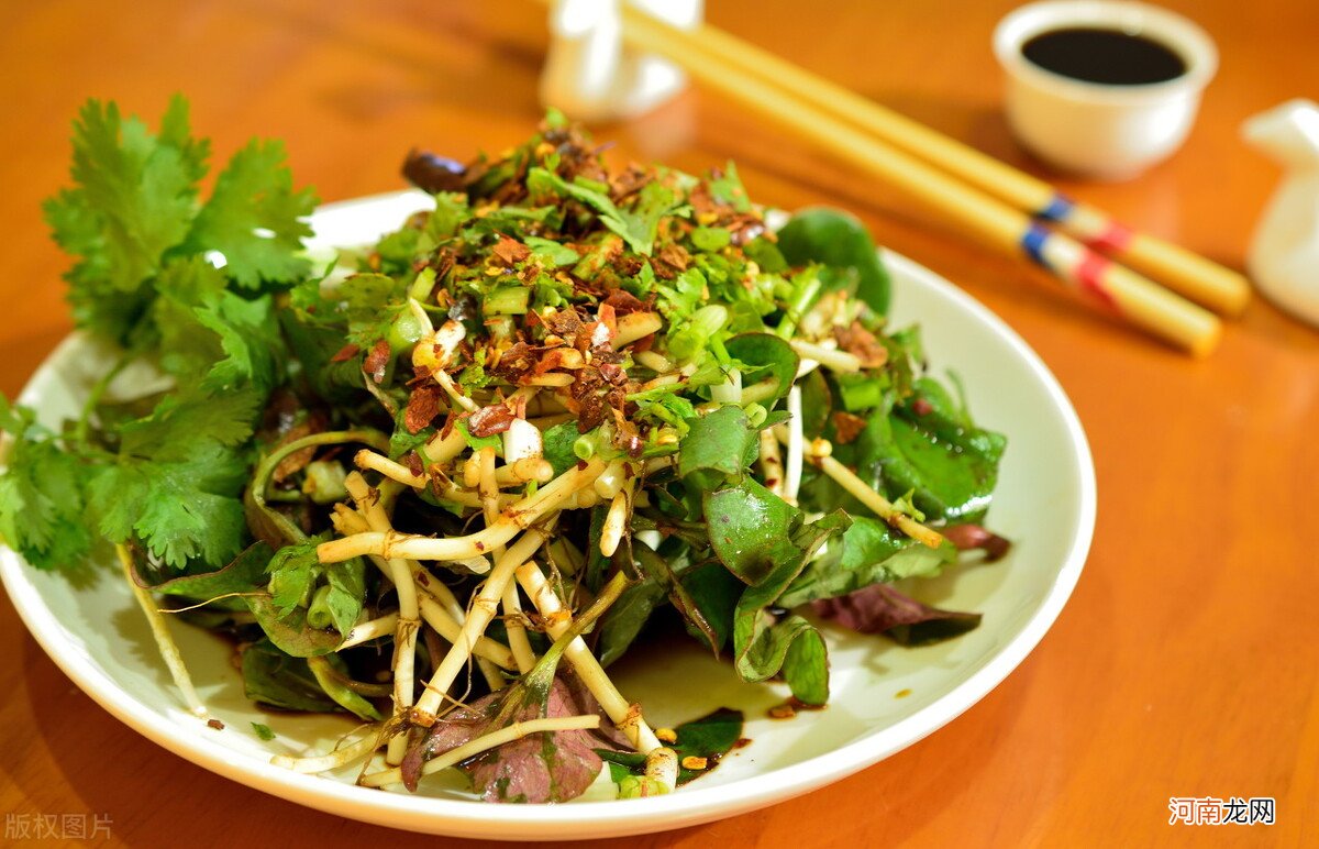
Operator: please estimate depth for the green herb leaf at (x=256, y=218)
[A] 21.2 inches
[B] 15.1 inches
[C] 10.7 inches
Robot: B
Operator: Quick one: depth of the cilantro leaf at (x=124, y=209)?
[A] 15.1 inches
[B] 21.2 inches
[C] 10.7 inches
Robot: A
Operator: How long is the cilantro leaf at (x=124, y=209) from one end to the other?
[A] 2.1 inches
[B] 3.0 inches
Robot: A
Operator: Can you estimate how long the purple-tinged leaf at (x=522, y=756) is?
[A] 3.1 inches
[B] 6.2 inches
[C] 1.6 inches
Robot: C
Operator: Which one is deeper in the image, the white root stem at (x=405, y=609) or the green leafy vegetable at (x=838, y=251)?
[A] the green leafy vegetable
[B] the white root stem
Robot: A
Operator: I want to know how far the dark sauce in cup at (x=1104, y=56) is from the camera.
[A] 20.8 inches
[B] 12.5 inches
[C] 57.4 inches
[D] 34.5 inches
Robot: A
